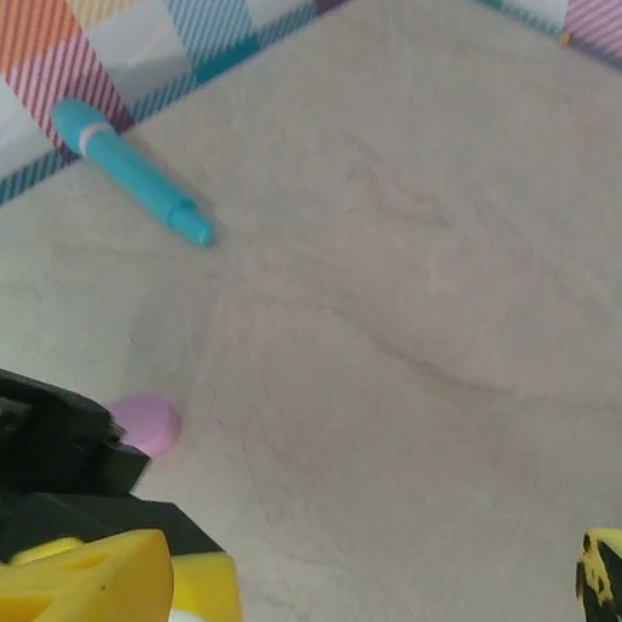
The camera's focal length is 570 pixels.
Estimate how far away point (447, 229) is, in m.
0.457
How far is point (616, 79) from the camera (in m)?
0.522
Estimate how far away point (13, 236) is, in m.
0.519
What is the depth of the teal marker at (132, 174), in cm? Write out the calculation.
Real size ~ 3.3 cm
Edges: (122, 186), (147, 158)
Apparent size = sqrt((147 - 122)**2 + (186 - 158)**2) = 38 px
Distance = focal length * real size / apparent size = 570 * 3.3 / 38 = 49.5 cm
